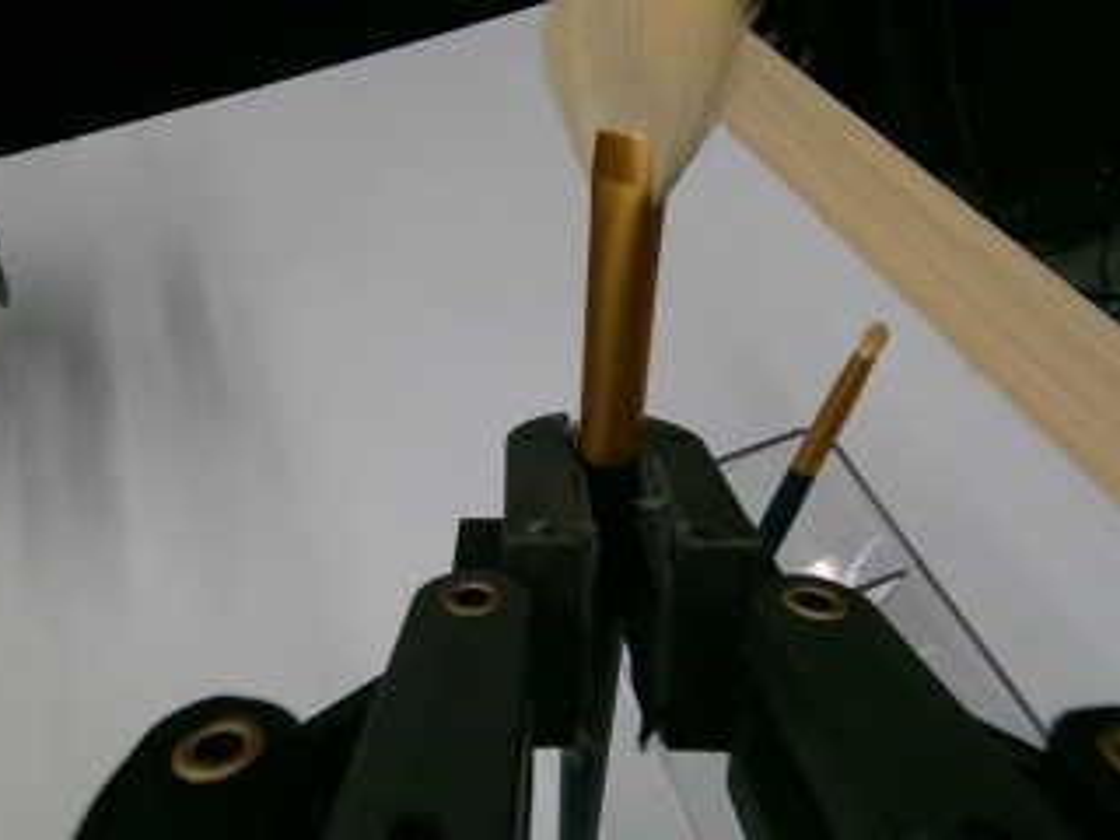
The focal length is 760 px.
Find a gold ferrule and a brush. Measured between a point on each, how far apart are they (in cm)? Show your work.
Gold ferrule: at (628, 222), depth ≈ 8.2 cm
Brush: at (817, 442), depth ≈ 19.6 cm
Offset in the image plane ≈ 7.1 cm
Depth offset = 19.6 - 8.2 = 11.4 cm
Total distance = √(offset in the image plane² + depth offset²) = √(7.1² + 11.4²) = 13.4 cm
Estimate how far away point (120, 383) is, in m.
0.375
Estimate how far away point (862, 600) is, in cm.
7.0
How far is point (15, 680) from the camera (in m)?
0.289
